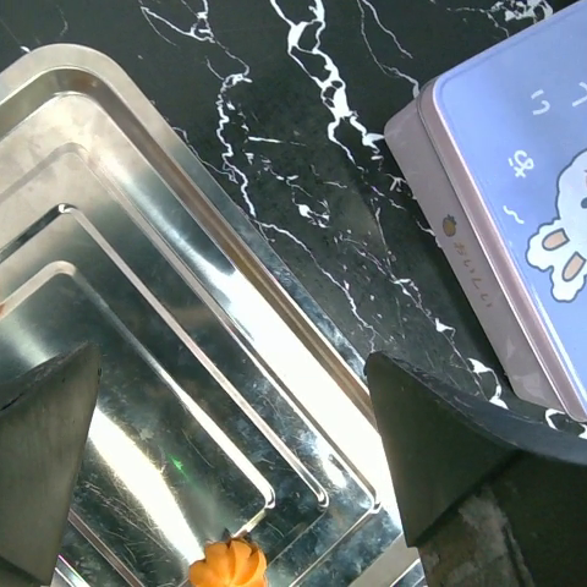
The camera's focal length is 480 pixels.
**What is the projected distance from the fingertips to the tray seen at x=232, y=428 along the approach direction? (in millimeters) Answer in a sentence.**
The forward distance from the fingertips along the gripper's pointing direction to the tray seen at x=232, y=428 is 33 mm.

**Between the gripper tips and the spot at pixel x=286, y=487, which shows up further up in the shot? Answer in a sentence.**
The gripper tips are further up in the shot.

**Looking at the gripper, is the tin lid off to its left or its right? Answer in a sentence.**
In this image, the tin lid sits on the gripper's right.

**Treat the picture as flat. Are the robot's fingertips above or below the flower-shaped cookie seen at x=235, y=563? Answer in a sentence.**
The robot's fingertips appear above the flower-shaped cookie seen at x=235, y=563 in the picture.

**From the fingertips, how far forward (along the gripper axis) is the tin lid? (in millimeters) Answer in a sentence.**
To be level with the tin lid, the gripper must still advance 132 mm.

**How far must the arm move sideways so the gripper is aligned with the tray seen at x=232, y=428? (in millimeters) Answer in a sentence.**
Relative to the jaws, the side-to-side position of the tray seen at x=232, y=428 is 3 mm to the left.

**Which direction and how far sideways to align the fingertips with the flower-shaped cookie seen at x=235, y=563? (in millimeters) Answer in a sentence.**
The arm's lateral step to align the jaws with the flower-shaped cookie seen at x=235, y=563 is 1 mm to the left.

